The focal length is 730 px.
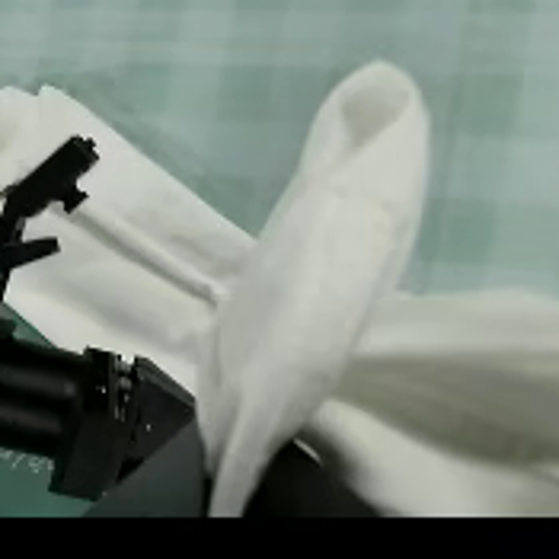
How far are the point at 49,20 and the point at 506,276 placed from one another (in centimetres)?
39.3

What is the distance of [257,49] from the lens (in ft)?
1.68

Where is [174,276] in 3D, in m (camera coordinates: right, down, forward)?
(-0.073, -0.002, 0.503)

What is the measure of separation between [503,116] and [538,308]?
118mm

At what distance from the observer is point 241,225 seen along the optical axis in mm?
497

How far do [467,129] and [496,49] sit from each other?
0.05 m

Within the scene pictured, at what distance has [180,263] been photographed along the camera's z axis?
0.50 meters

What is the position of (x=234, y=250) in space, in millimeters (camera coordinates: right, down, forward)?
(-30, -19, 493)

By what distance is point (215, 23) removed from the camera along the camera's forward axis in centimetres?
52.2

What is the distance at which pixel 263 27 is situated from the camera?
0.51 m

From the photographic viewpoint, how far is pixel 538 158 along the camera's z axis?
44.6cm

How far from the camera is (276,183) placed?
494 mm

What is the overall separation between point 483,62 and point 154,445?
30.5 cm

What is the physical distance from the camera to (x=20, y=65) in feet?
1.87

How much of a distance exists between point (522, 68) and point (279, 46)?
0.16 m

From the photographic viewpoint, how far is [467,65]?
0.47 m

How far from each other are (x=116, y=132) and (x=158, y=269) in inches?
4.39

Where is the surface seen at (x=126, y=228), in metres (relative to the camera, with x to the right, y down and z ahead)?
(-0.109, -0.037, 0.516)
